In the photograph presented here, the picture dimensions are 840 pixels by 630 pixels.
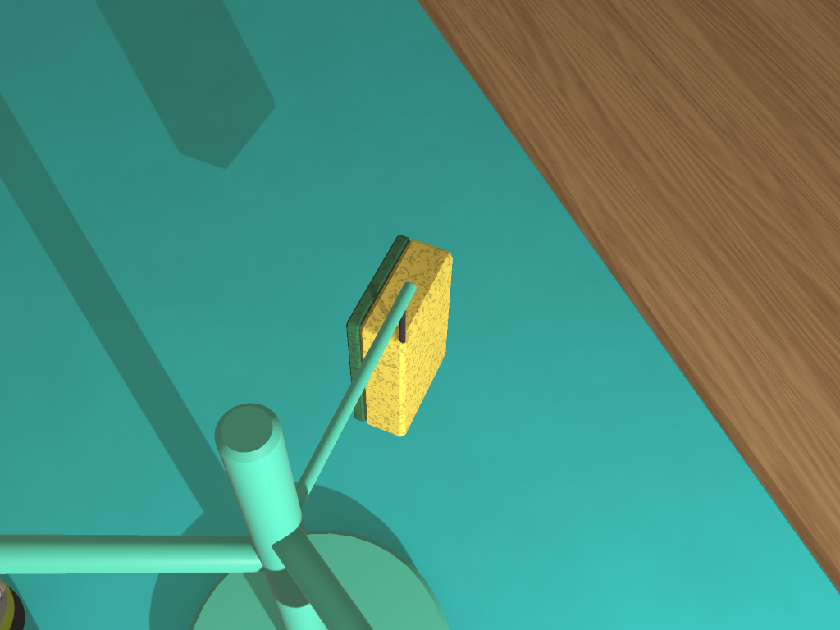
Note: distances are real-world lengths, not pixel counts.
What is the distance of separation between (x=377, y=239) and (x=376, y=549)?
8.65 inches

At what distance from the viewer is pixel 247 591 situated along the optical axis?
467mm

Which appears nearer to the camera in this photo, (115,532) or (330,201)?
(115,532)

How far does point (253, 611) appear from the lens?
18.17 inches

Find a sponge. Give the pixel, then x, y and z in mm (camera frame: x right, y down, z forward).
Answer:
[423, 333], at (2, 8, 412)

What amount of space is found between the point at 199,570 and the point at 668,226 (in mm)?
1217

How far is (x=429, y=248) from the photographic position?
41.4 centimetres

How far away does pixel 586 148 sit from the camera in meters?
1.512

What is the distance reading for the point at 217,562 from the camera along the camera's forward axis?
0.315 m

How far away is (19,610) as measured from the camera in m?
0.465

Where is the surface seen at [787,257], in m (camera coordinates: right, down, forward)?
(0.555, -0.086, 1.389)

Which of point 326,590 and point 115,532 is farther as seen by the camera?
point 115,532

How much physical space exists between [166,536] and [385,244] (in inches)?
12.94

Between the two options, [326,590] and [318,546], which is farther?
[318,546]

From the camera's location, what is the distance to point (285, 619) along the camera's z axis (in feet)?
1.213

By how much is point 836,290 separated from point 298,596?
3.992ft

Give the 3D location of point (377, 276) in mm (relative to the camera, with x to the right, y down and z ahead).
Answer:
(-19, -17, 404)

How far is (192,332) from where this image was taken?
572 millimetres
